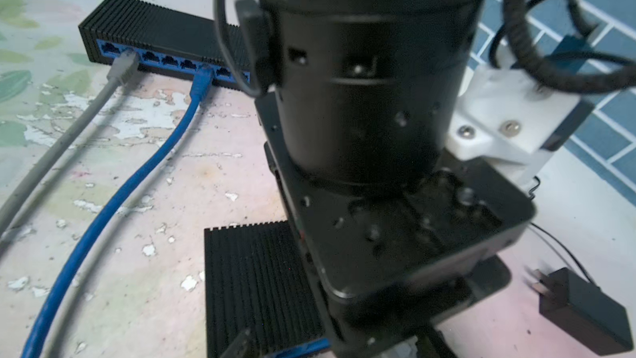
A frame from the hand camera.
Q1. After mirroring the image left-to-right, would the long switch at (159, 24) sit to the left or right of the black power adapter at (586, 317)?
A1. Right.

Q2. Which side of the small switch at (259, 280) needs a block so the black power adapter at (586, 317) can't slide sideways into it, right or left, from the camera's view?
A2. Right.

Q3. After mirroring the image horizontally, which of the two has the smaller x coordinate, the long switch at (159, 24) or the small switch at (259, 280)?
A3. The small switch.

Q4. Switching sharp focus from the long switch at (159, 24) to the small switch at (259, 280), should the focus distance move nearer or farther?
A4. Nearer.

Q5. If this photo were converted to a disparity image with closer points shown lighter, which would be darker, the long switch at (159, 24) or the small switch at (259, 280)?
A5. The long switch.

